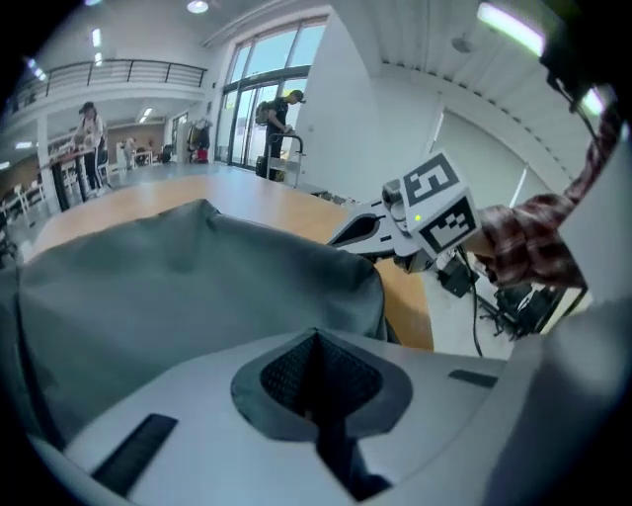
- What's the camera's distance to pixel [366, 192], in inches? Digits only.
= 95.4
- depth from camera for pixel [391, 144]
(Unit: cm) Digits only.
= 190.5
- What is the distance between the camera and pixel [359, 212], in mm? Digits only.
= 211
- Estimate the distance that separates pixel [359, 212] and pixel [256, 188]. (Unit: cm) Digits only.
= 54.1
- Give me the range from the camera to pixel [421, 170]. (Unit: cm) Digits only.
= 12.2
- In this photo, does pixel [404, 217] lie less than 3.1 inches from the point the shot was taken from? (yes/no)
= no
